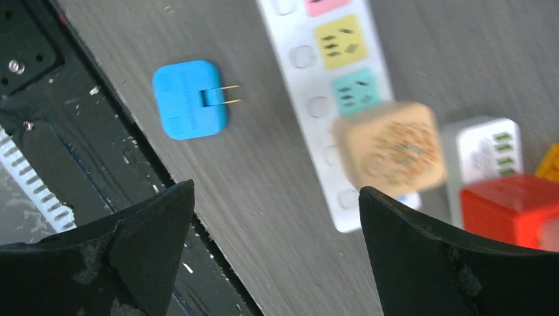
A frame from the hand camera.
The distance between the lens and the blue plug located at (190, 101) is 248 millimeters.
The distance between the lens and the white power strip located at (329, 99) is 231 millimeters.
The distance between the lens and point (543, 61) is 249 millimeters.
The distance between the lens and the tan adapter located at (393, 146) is 179 millimeters.
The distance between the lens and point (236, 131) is 268 millimeters.
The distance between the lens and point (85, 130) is 270 millimeters.
